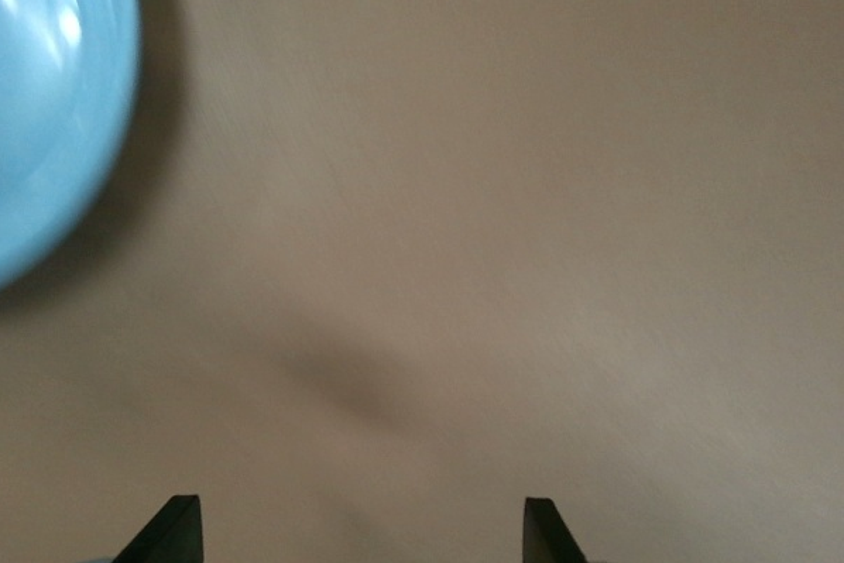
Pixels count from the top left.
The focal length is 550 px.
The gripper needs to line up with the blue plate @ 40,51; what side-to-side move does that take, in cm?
left 12.0
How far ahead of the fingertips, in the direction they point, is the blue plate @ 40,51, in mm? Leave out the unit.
48
